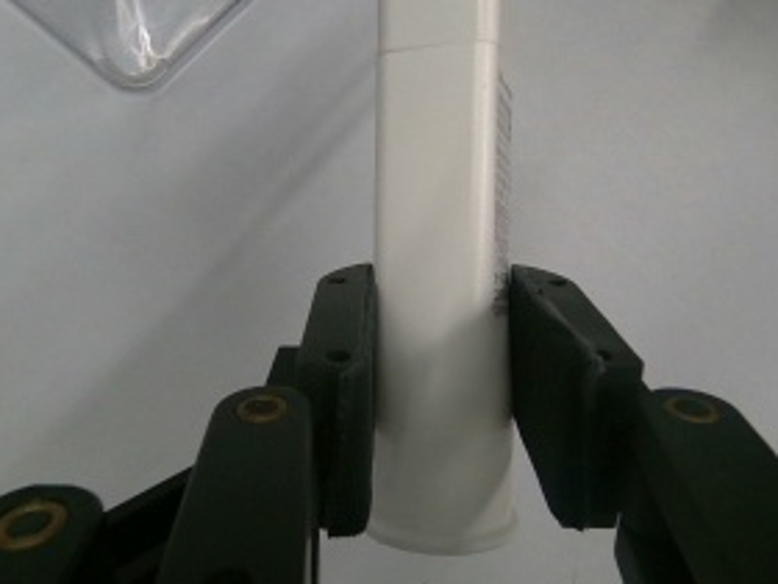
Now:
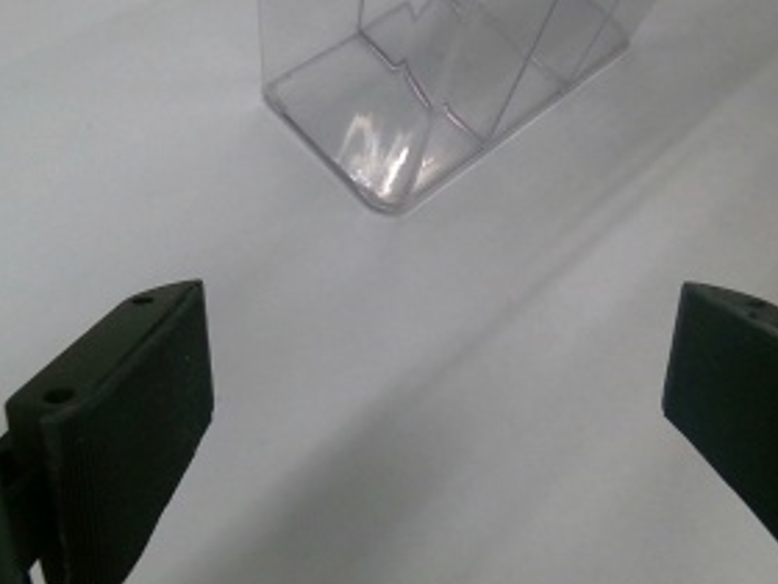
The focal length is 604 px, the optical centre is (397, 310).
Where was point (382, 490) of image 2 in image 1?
[170, 394]
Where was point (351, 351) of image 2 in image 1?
[117, 257]
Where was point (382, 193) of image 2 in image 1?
[129, 69]
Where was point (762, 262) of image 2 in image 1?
[556, 100]
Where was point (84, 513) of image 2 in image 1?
on the gripper
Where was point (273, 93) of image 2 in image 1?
out of view
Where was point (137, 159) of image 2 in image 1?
out of view
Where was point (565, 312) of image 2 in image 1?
[350, 181]
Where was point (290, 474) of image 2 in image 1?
[68, 395]
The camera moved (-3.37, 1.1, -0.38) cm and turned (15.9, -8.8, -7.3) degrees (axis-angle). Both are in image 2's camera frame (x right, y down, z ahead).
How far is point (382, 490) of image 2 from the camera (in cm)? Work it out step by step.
Same point in image 1: (170, 394)
Lens distortion: small
With the camera's turn undone = (170, 394) rotated by (-15.9, 8.8, 7.3) degrees = (239, 542)
Shift in x = 239 - 382 = -143 px
Pixels from centre = 239 - 397 = -158 px
Depth = (focal length × move right - pixels from centre × move ahead) / shift = (604 × (-3.37) - (-158) × (-0.38)) / (-143) = (-2035.48 - 60.04) / (-143) = -2095.52 / (-143) = 14.7 cm
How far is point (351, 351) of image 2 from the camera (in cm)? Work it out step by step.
Same point in image 1: (117, 257)
Lens distortion: small
With the camera's turn undone = (117, 257) rotated by (-15.9, 8.8, 7.3) degrees = (220, 396)
Shift in x = 220 - 351 = -131 px
Pixels from centre = 220 - 397 = -177 px
Depth = (focal length × move right - pixels from centre × move ahead) / shift = (604 × (-3.37) - (-177) × (-0.38)) / (-131) = (-2035.48 - 67.26) / (-131) = -2102.74 / (-131) = 16.1 cm
